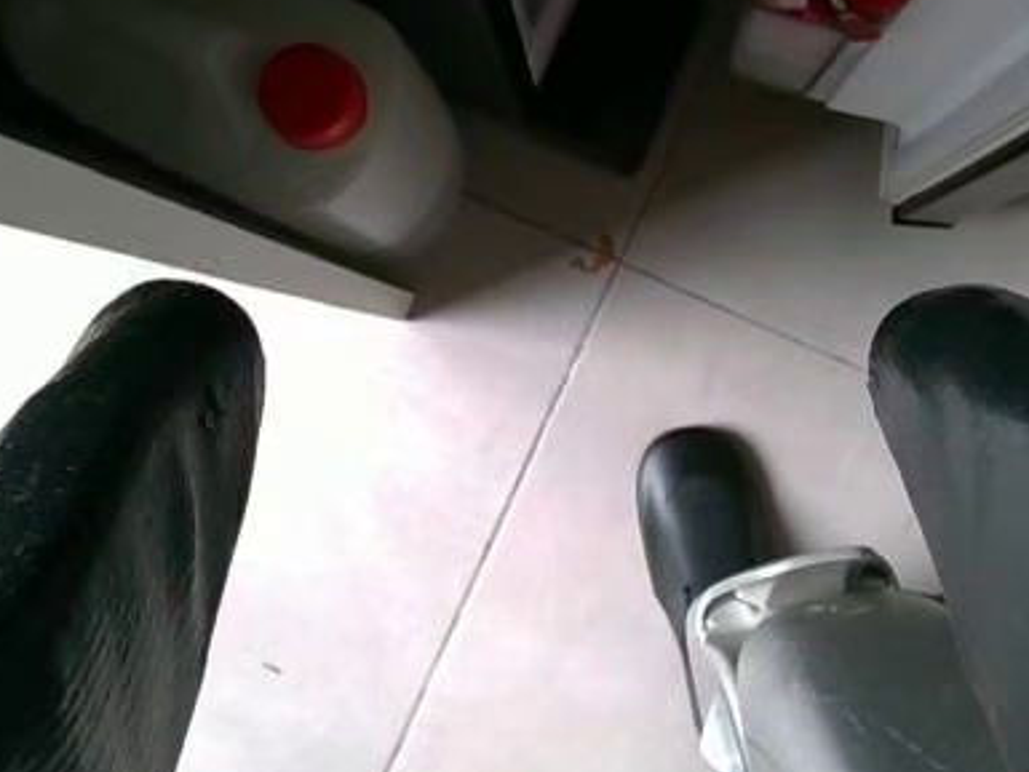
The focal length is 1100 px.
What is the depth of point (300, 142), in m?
0.434
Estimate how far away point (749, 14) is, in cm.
52.8
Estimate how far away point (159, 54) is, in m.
0.433
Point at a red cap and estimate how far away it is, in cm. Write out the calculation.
Location: (314, 97)
Edge pixels: (257, 97), (367, 97)
Size in pixels = 367 - 257 = 110 px
Physical size ≈ 4.3 cm
Depth = focal length · physical size / size in pixels = 1100 · 4.3 / 110 = 43.0 cm
